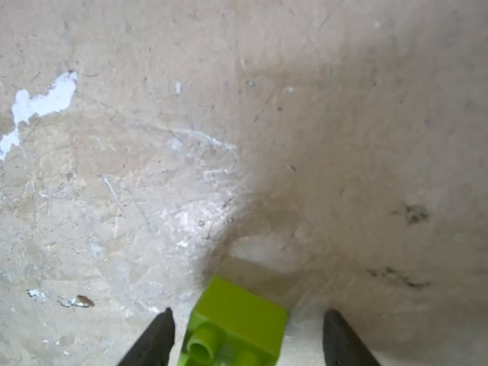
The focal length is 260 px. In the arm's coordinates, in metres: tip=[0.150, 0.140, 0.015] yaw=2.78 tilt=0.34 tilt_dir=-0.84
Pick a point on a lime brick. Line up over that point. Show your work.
Lime brick: at (232, 345)
Going straight down, the gripper lands at: (246, 327)
Gap right in the image: about -0.002 m
Gap up in the image: about 0.000 m
Image right, in the arm's axes = (cos(yaw), sin(yaw)) = (cos(2.78), sin(2.78)) = (-0.935, 0.354)
Image up, in the arm's axes = (-sin(yaw), cos(yaw)) = (-0.354, -0.935)
Move = gap right * image right + gap up * image up = -0.002 * (-0.935, 0.354) + 0.000 * (-0.354, -0.935) = (0.002, -0.001) m
New position = tip + move = (0.150, 0.140) + (0.002, -0.001) = (0.152, 0.139) m
Distance to move = sqrt(0.002^2 + (-0.001)^2) = 0.002 m
Lined up already (within 0.02 m)? 0.002 < 0.02, so yes
